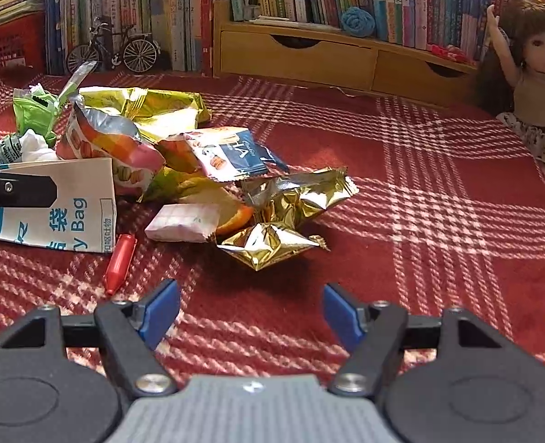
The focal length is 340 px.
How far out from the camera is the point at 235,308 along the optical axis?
0.176 meters

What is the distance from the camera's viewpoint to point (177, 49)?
1.739 ft

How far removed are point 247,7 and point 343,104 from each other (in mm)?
245

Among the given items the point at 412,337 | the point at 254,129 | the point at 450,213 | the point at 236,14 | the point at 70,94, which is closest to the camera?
the point at 412,337

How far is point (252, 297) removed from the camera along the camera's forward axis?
0.184m

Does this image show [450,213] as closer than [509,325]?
No

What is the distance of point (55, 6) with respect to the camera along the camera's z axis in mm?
446

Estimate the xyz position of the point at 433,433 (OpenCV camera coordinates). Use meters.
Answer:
(0.027, 0.035, 0.044)

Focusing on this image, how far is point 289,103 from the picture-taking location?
0.412 m

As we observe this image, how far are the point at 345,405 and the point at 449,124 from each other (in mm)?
421

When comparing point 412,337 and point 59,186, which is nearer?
point 412,337

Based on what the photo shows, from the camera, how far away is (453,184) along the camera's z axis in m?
0.296

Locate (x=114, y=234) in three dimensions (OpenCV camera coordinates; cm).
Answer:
(-10.0, 0.9, 20.0)

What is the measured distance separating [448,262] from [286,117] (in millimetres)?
244

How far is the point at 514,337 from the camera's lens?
16.5 cm

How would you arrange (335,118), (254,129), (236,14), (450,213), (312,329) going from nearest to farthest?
(312,329)
(450,213)
(254,129)
(335,118)
(236,14)

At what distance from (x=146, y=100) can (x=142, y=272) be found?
135 millimetres

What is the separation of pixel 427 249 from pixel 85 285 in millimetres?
225

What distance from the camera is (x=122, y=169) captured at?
7.85 inches

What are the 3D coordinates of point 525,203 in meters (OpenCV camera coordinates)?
(0.258, -0.014, 0.276)

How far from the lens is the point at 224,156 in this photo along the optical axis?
20.9 centimetres

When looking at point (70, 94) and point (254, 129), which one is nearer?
point (70, 94)

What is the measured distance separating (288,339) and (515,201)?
0.894 feet
